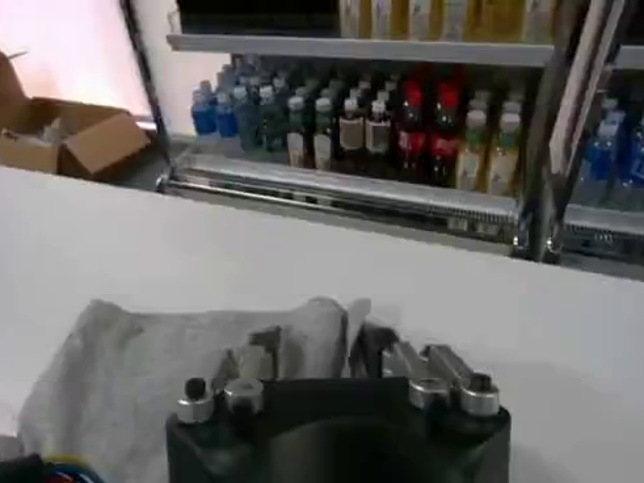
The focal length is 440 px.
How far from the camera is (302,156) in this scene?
109.0cm

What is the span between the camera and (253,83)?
42.93 inches

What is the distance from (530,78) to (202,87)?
0.818 m

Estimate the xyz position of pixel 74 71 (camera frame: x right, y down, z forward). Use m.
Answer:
(-1.224, -0.837, 2.117)

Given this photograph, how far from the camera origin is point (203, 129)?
1188mm

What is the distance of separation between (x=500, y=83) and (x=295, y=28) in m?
0.466

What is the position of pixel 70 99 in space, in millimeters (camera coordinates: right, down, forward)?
(-1319, -743, 2243)

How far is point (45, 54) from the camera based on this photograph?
2.114m

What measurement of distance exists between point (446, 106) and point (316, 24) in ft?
1.081

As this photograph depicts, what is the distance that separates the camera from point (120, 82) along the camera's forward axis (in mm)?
2065

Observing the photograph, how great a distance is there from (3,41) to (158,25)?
1.006 metres

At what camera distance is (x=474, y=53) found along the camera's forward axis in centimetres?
81.3

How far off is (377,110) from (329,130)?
0.125 m

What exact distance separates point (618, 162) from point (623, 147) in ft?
0.097

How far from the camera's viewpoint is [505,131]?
0.887 metres

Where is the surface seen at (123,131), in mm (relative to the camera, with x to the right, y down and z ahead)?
(-865, -477, 1879)

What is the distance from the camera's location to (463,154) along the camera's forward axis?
0.917 meters

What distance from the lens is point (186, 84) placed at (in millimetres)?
1924
